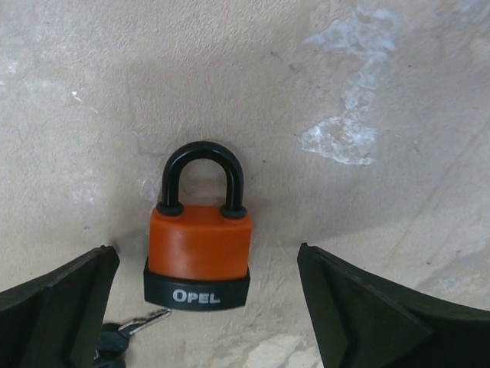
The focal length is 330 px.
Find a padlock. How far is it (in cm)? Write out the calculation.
Position in the image: (197, 272)
Opposite edges: (150, 224), (251, 227)
Size in the image = sqrt((251 - 150)^2 + (227 - 224)^2) = 101 px
Actual size: about 4.1 cm
Distance = focal length * actual size / size in the image = 330 * 4.1 / 101 = 13.4 cm
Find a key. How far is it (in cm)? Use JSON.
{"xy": [115, 335], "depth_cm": 18.0}
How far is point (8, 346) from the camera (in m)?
0.071
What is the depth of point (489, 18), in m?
0.115
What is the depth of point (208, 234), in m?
0.132
